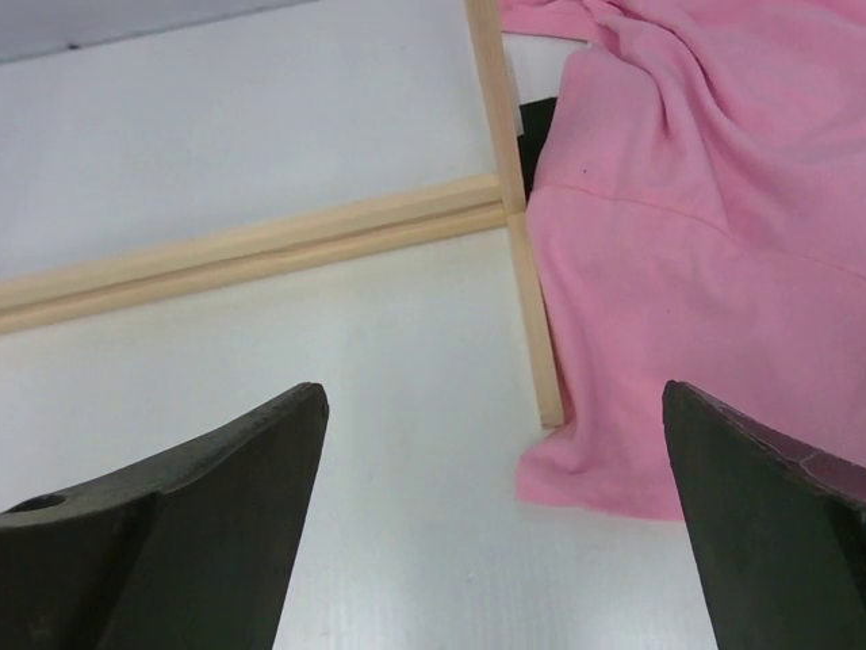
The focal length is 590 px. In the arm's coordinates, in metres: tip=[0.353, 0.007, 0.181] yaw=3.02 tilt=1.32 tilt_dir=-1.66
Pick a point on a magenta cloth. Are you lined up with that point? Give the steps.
Magenta cloth: pixel (789, 209)
Going straight down, the gripper lands at: (536, 493)
Offset right in the picture ≈ 0.123 m
Offset up in the picture ≈ 0.113 m
Picture right, in the arm's axes = (cos(yaw), sin(yaw)) = (cos(3.02), sin(3.02)) = (-0.993, 0.121)
Picture up, in the arm's axes = (-sin(yaw), cos(yaw)) = (-0.121, -0.993)
Move = offset right * picture right + offset up * picture up = 0.123 * (-0.993, 0.121) + 0.113 * (-0.121, -0.993) = (-0.136, -0.097) m
Target = tip + move = (0.353, 0.007) + (-0.136, -0.097) = (0.217, -0.090) m
Distance to move = sqrt((-0.136)^2 + (-0.097)^2) = 0.167 m
Lined up (within 0.02 m)? 0.167 >= 0.02, so no
